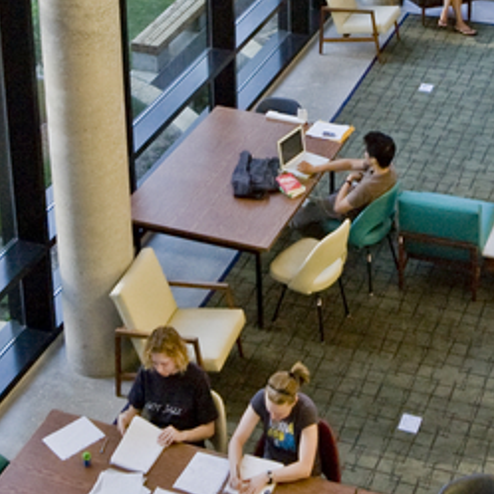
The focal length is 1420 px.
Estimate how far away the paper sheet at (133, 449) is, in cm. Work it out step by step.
Endpoints: (152, 424), (126, 470)
Physical size ≈ 22.7 cm
Apparent size = sqrt((152 - 126)^2 + (470 - 424)^2) = 53 px
Distance from the camera = focal length * physical size / apparent size = 1420 * 22.7 / 53 = 608.2 cm
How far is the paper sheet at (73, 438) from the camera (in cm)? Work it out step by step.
Endpoints: (51, 451), (96, 425)
Physical size ≈ 23.0 cm
Apparent size = sqrt((96 - 51)^2 + (451 - 425)^2) = 52 px
Distance from the camera = focal length * physical size / apparent size = 1420 * 23.0 / 52 = 628.1 cm
